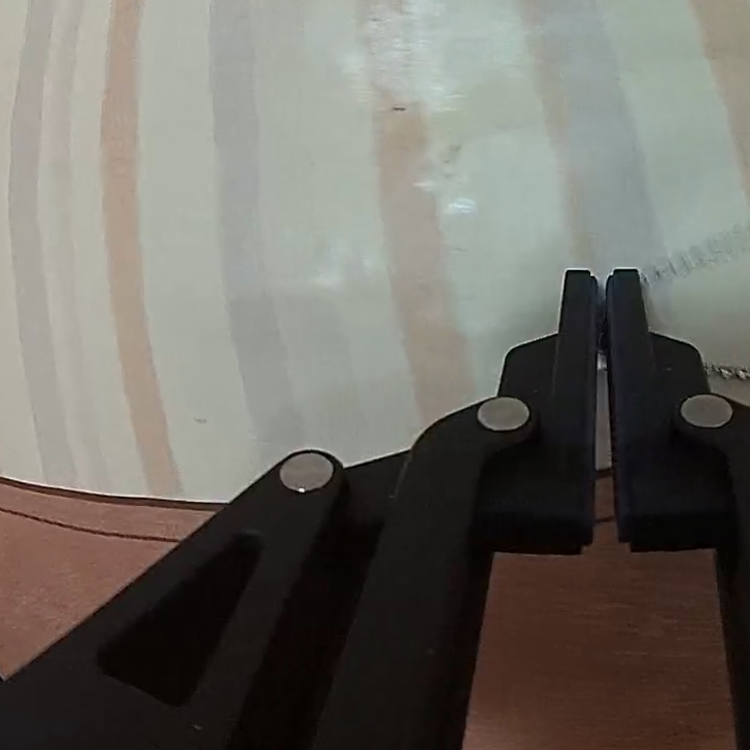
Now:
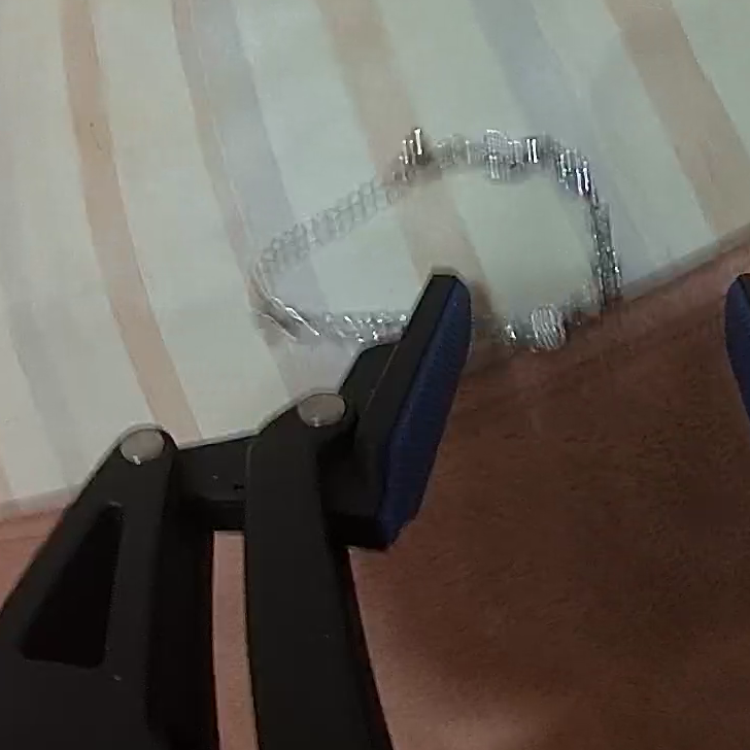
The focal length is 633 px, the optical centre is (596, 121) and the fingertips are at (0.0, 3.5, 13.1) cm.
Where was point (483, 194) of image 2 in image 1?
out of view
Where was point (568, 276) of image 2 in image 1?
out of view
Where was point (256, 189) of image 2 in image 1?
[614, 210]
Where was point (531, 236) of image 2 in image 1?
out of view
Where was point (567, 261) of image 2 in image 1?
out of view
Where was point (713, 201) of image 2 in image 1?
out of view
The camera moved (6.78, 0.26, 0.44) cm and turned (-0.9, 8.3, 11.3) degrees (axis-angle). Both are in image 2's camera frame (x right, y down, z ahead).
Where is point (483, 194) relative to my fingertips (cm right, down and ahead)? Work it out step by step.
In image 1: out of view, so can't triangulate
Depth ≈ 13.8 cm
Right of the camera = (x - centre x) · depth / focal length = (483 - 596) · 13.8 / 633 = -2.5 cm
Down from the camera = (y - centre y) · depth / focal length = (194 - 121) · 13.8 / 633 = 1.6 cm
Offset = (right, down, depth) - fingertips = (-2.5, 1.6, 13.8) - (0.0, 3.5, 13.1) = (-2.5, -1.9, 0.7) cm
If I closed now, would that point be between the fingertips? maybe
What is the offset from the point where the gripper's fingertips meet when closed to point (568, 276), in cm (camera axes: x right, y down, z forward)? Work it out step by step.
In image 1: out of view, so can't triangulate
Depth ≈ 13.5 cm
Right of the camera = (x - centre x) · depth / focal length = (568 - 596) · 13.5 / 633 = -0.6 cm
Down from the camera = (y - centre y) · depth / focal length = (276 - 121) · 13.5 / 633 = 3.3 cm
Offset = (right, down, depth) - fingertips = (-0.6, 3.3, 13.5) - (0.0, 3.5, 13.1) = (-0.6, -0.2, 0.4) cm
If I closed now, would that point be between the fingertips? yes
